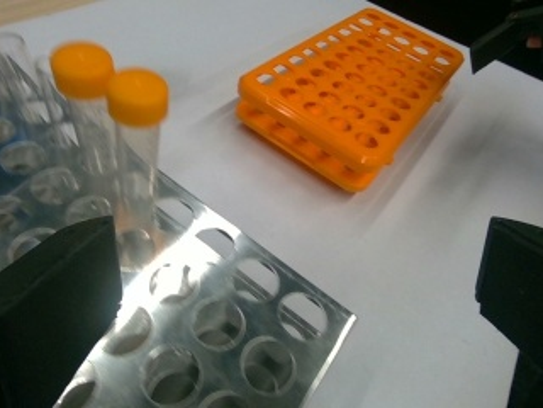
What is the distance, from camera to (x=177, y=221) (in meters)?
0.161

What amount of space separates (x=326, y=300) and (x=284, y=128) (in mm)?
173

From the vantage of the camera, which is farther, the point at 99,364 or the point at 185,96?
the point at 185,96

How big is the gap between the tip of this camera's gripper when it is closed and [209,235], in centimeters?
5.9

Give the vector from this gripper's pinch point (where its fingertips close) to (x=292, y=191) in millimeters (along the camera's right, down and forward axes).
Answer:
(9, -17, 173)

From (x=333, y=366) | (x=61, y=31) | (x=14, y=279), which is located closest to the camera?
(x=14, y=279)

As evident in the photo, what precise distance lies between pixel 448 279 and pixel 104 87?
0.247m

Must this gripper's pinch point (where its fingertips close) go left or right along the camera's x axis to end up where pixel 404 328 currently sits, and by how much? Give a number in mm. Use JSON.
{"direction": "right", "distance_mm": 76}

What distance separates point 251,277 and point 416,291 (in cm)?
14.9

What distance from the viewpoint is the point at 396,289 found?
24.9cm

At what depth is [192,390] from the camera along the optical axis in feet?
0.397

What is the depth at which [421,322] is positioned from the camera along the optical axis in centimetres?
23.7

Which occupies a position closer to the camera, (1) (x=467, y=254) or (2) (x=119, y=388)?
(2) (x=119, y=388)

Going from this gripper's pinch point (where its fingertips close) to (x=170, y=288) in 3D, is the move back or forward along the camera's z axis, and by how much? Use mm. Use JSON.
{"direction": "forward", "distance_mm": 27}

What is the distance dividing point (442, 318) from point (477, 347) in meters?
0.026

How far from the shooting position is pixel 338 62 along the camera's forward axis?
0.327 metres

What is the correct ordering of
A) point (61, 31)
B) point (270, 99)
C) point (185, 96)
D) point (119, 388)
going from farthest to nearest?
1. point (61, 31)
2. point (185, 96)
3. point (270, 99)
4. point (119, 388)

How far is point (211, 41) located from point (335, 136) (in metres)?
0.222

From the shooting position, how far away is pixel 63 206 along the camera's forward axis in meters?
0.153

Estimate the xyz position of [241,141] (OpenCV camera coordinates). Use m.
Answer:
(-0.025, -0.052, 0.309)

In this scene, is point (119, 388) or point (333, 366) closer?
point (119, 388)

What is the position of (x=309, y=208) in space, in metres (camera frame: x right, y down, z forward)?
(0.029, 0.003, 0.278)

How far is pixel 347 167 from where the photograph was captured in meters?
0.275

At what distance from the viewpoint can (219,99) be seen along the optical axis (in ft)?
1.114

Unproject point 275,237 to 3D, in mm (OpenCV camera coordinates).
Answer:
(3, 23, 256)

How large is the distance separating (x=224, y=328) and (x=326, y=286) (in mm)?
116

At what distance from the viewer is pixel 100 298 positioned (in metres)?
0.077
